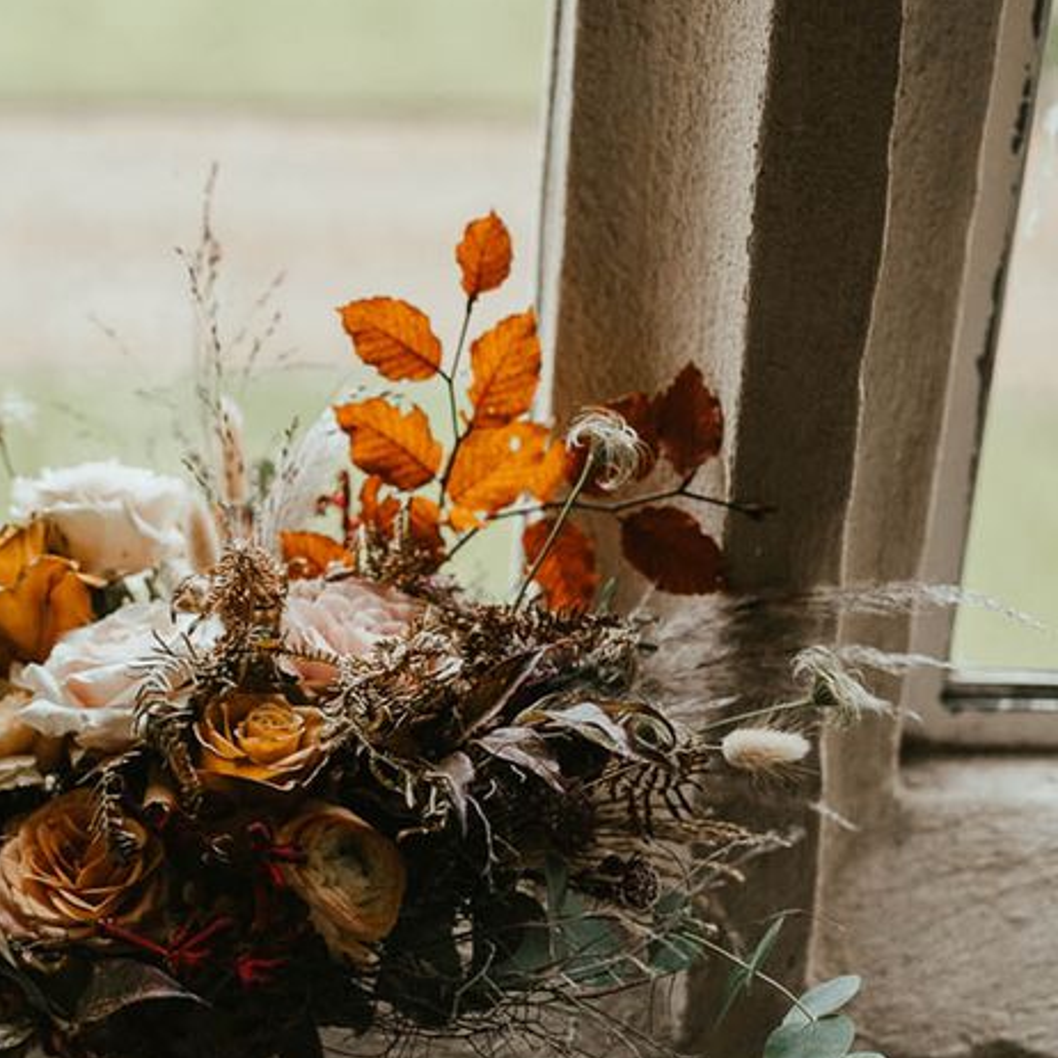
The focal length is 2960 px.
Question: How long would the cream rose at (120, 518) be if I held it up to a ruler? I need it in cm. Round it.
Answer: Best guess, 7 cm.

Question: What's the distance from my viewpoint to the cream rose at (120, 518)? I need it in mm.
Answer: 1008 mm from the camera.

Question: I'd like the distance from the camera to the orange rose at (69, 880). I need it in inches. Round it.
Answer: Somewhere near 37 in.

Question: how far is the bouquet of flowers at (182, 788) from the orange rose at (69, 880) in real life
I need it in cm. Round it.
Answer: Looks like 5 cm.

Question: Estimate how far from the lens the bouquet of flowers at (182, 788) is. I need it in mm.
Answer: 948 mm, roughly.

